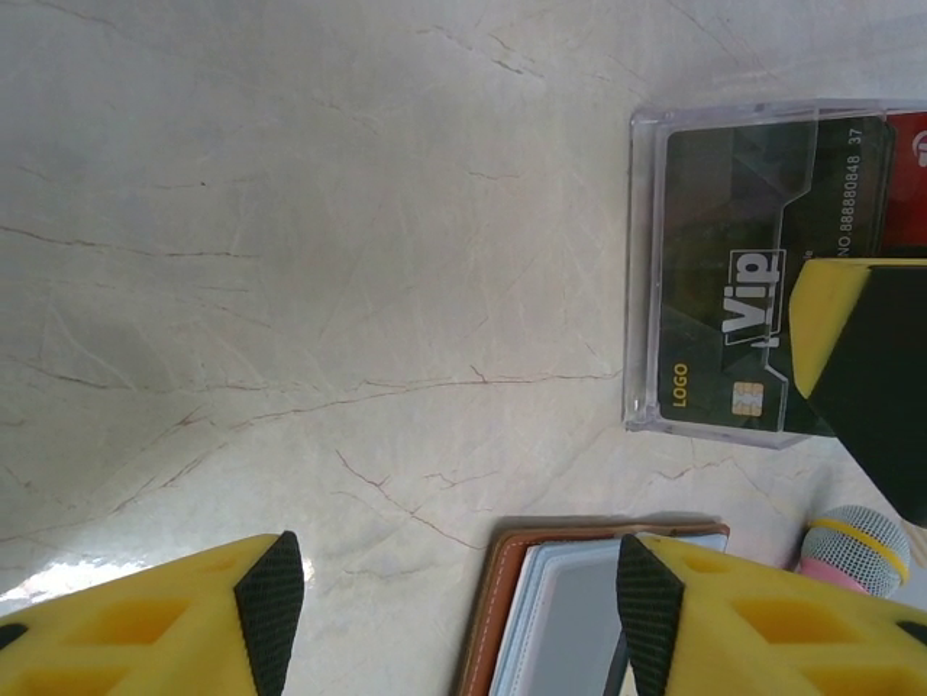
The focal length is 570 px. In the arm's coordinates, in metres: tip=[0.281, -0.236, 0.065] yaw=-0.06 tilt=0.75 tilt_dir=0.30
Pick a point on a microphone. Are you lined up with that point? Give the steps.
Microphone: at (858, 544)
Where the gripper would land if lowered vertically: (317, 473)
Error right in the picture ≈ 0.306 m
Error up in the picture ≈ -0.122 m
Picture right, in the arm's axes = (cos(yaw), sin(yaw)) = (cos(-0.06), sin(-0.06)) = (0.998, -0.060)
Picture up, in the arm's axes = (-sin(yaw), cos(yaw)) = (0.060, 0.998)
Move = error right × picture right + error up × picture up = 0.306 × (0.998, -0.060) + (-0.122) × (0.060, 0.998) = (0.298, -0.140) m
New position = tip + move = (0.281, -0.236) + (0.298, -0.140) = (0.579, -0.376) m
Distance to move = √(0.298² + (-0.140)²) = 0.329 m
Lined up (within 0.02 m)? 0.329 ≥ 0.02, so no
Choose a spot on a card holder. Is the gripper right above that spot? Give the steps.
Card holder: at (490, 621)
Where the gripper would land if lowered vertically: (317, 473)
Error right in the picture ≈ 0.049 m
Error up in the picture ≈ -0.058 m
Picture right, in the arm's axes = (cos(yaw), sin(yaw)) = (cos(-0.06), sin(-0.06)) = (0.998, -0.060)
Picture up, in the arm's axes = (-sin(yaw), cos(yaw)) = (0.060, 0.998)
Move = error right × picture right + error up × picture up = 0.049 × (0.998, -0.060) + (-0.058) × (0.060, 0.998) = (0.045, -0.061) m
New position = tip + move = (0.281, -0.236) + (0.045, -0.061) = (0.326, -0.297) m
Distance to move = √(0.045² + (-0.061)²) = 0.076 m
Lined up (within 0.02 m)? 0.076 ≥ 0.02, so no
